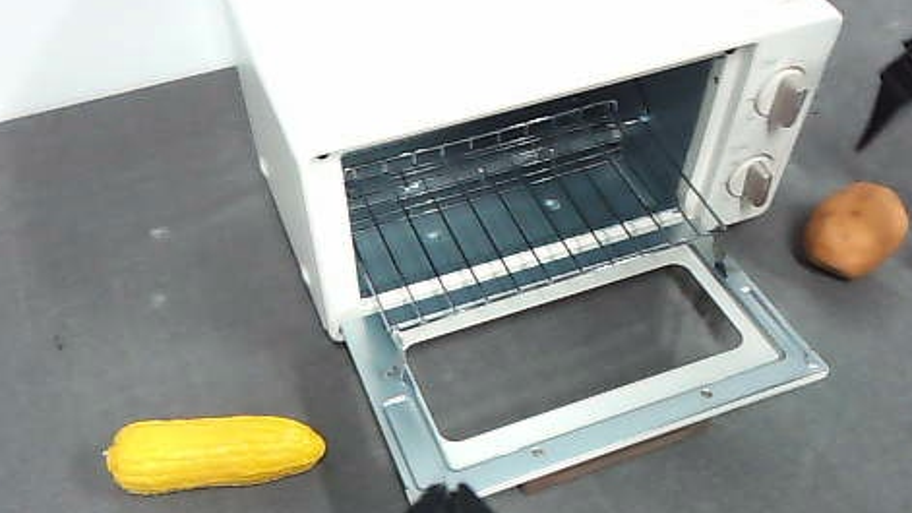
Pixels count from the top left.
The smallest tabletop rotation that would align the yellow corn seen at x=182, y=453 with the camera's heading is 81 deg.
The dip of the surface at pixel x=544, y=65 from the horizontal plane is 1 deg.
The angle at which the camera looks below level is 48 deg.
